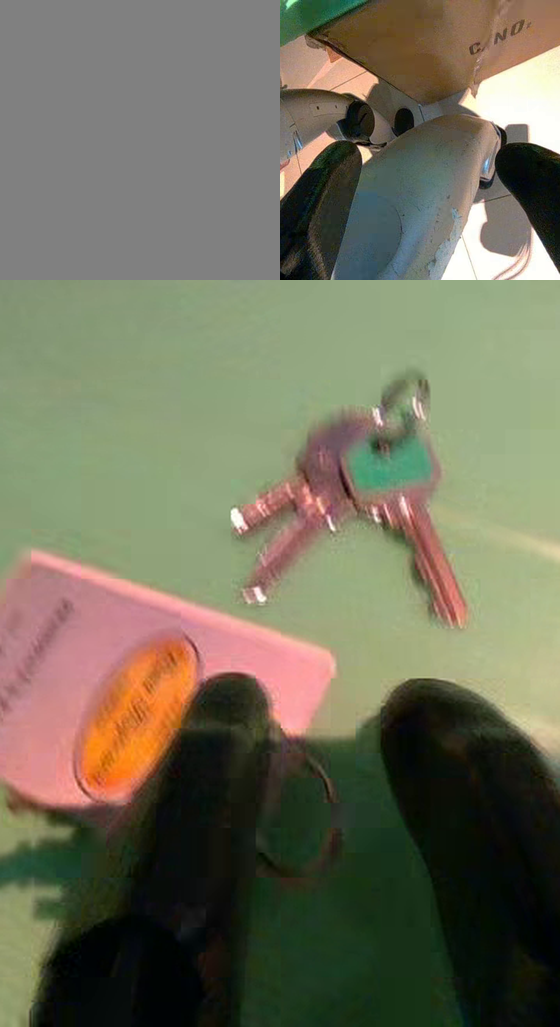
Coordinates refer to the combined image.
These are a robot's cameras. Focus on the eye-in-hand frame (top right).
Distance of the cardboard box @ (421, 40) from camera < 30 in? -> Yes.
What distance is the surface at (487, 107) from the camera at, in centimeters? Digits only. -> 63.7
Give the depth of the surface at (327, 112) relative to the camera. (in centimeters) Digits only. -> 36.7
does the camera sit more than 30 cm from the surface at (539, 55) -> Yes.
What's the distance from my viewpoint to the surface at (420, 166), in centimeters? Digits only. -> 15.1
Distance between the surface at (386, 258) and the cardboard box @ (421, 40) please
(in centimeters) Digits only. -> 32.7
